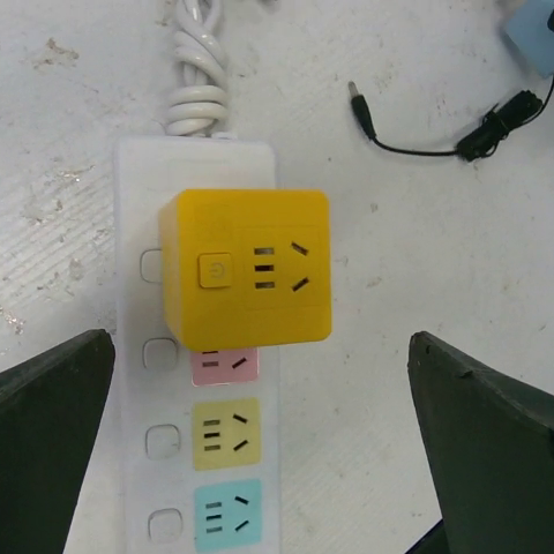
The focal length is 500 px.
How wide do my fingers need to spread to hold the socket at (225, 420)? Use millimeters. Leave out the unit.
33

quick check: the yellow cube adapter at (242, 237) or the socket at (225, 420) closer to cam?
yellow cube adapter

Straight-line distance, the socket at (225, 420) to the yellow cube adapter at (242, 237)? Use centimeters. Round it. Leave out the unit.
11

